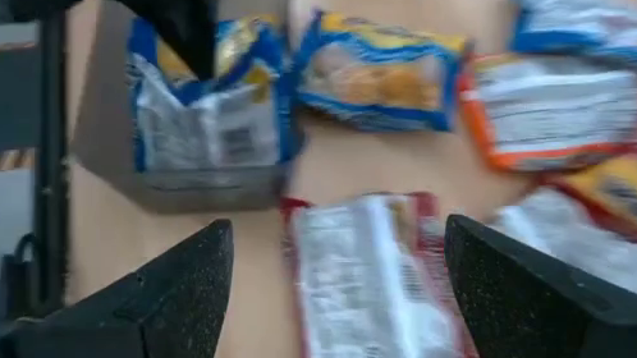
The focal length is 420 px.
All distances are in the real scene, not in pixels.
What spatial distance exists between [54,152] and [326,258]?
0.236 meters

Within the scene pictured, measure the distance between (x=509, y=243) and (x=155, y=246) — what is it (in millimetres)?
261

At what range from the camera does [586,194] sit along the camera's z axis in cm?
30.4

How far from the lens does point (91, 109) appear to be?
34.1 centimetres

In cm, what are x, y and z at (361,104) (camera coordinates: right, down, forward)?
(3.4, -6.0, 33.3)

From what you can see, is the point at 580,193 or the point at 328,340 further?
the point at 580,193

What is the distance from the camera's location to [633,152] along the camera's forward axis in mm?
298

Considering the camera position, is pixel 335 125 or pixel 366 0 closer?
pixel 335 125

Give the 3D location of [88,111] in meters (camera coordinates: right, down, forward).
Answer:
(-0.196, -0.057, 0.340)

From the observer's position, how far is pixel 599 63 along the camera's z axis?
1.156 ft

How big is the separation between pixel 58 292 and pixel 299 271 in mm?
168

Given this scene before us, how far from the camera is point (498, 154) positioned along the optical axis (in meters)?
0.332

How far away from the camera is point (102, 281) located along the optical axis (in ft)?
0.921

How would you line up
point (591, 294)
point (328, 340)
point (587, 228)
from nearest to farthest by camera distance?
1. point (591, 294)
2. point (328, 340)
3. point (587, 228)

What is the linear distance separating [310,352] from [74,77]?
0.310 m

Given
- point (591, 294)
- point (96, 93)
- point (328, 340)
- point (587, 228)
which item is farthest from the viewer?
point (96, 93)

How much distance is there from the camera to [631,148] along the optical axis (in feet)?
0.992

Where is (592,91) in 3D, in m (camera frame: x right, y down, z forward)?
(0.220, -0.071, 0.338)

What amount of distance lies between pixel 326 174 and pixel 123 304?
27.2cm

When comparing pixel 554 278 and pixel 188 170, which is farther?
pixel 188 170

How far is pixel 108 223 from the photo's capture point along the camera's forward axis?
30.0cm

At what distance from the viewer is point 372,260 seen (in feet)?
0.869

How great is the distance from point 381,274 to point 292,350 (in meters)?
0.077
